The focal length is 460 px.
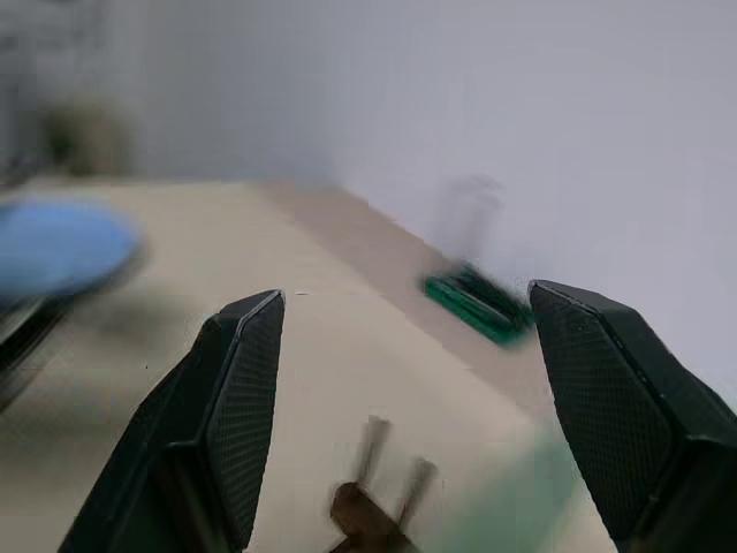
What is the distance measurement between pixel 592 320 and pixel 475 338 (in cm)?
50.2

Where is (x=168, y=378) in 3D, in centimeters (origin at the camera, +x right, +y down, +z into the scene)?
(-2.9, 1.5, 6.8)

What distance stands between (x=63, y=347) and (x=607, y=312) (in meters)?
0.43

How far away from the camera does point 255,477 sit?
7.7 cm

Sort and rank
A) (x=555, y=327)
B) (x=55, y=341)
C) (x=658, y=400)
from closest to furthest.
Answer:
(x=658, y=400), (x=555, y=327), (x=55, y=341)

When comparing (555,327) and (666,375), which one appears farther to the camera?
(555,327)

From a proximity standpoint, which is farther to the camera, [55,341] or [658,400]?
[55,341]

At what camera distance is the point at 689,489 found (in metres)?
0.06

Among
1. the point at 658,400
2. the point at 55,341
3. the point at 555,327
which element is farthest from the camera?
the point at 55,341

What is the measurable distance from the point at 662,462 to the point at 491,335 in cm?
52.1

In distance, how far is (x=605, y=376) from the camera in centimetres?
7.2

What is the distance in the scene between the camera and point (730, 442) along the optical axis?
2.20 inches

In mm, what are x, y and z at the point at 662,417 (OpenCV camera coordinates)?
(40, 19, 60)

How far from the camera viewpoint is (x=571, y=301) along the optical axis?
0.08m

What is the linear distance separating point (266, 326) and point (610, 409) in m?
0.06

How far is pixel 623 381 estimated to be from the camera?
6.7 centimetres

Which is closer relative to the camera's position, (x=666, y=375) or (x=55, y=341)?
(x=666, y=375)

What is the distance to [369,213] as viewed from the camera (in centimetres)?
83.6

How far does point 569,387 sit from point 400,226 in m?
0.72

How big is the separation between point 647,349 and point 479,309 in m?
0.53

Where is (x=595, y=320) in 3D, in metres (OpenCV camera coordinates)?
(0.039, 0.007, 0.075)

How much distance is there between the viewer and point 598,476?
0.242 ft

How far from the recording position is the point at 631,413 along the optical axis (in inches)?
2.57
